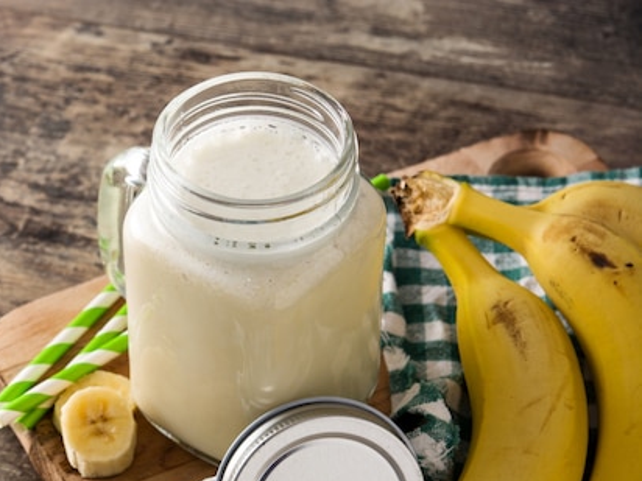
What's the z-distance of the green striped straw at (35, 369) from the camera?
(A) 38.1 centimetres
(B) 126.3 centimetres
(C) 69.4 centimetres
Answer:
(C)
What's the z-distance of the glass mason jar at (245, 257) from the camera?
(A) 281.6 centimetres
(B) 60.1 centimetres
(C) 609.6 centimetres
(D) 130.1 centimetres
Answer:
(B)
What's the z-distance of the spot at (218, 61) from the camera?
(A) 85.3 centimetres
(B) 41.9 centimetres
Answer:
(A)
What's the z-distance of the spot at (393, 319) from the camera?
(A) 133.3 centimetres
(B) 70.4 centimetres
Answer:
(B)
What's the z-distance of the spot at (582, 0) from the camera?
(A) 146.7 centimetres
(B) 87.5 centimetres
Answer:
(B)
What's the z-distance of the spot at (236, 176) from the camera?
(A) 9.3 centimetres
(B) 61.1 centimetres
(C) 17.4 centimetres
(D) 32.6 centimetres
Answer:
(B)
